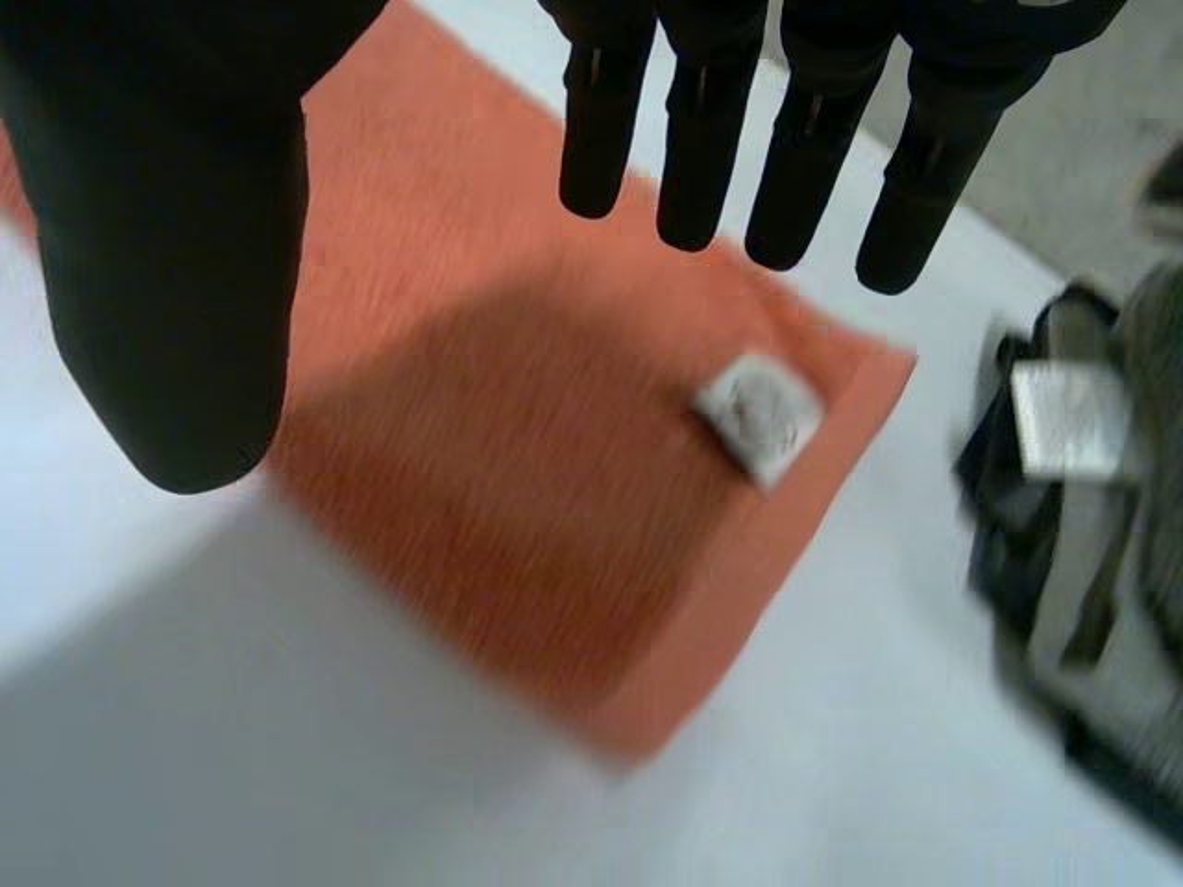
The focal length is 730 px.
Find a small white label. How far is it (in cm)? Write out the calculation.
Location: (758, 413)
Opposite edges: (727, 368), (797, 453)
Span in the image = sqrt((797 - 727)^2 + (453 - 368)^2) = 110 px
Real span: about 3.8 cm
Distance = focal length * real span / span in the image = 730 * 3.8 / 110 = 25.2 cm
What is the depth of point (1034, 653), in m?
0.20
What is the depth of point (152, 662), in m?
0.12
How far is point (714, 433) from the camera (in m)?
0.23
